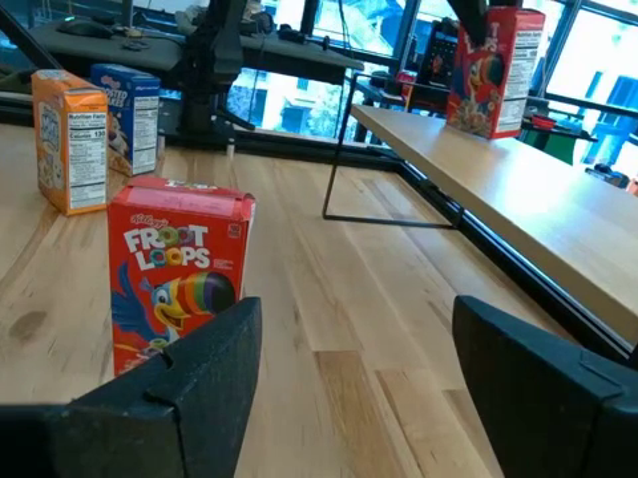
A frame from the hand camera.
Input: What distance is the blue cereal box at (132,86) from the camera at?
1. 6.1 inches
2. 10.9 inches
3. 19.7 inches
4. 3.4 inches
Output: 3.
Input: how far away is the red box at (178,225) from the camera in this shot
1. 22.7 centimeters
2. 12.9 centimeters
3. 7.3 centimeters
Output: 1.
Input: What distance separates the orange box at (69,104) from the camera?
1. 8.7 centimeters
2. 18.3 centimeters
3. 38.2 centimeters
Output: 3.
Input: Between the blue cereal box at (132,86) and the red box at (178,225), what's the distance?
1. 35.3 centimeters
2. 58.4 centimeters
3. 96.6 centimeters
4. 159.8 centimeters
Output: 1.
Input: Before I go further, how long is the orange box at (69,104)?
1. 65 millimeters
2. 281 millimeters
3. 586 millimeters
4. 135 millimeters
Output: 4.
